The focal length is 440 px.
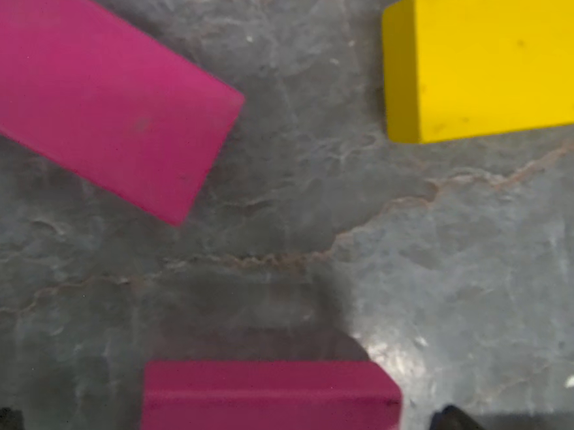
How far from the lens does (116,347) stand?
10.2 centimetres

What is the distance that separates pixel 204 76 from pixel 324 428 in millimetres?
77

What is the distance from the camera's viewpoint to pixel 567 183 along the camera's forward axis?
132 millimetres

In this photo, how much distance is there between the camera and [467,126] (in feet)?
0.337

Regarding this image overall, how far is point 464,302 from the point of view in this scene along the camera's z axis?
0.129 meters

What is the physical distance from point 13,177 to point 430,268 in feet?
0.345

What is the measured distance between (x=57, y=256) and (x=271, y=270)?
5.1 cm

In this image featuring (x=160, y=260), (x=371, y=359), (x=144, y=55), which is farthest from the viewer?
(x=371, y=359)

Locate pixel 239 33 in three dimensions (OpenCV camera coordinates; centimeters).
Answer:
(-1.1, -3.9, 9.8)

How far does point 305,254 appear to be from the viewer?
11.2 cm

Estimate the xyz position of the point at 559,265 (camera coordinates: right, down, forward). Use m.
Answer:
(0.074, 0.012, 0.136)

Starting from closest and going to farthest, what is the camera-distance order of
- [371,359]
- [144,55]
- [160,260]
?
[144,55], [160,260], [371,359]

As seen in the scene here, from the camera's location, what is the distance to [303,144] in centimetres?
10.7

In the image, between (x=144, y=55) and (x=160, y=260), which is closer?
(x=144, y=55)

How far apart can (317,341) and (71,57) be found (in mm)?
86

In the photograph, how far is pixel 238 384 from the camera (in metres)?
0.099

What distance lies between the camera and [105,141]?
0.079 meters

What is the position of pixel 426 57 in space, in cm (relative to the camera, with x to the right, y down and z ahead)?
(2.9, -3.2, 9.7)

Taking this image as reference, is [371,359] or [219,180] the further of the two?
[371,359]

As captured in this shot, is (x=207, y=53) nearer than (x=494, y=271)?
Yes

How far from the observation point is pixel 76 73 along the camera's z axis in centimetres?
7.5

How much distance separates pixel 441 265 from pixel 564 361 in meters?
0.050

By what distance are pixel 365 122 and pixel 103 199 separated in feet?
0.214
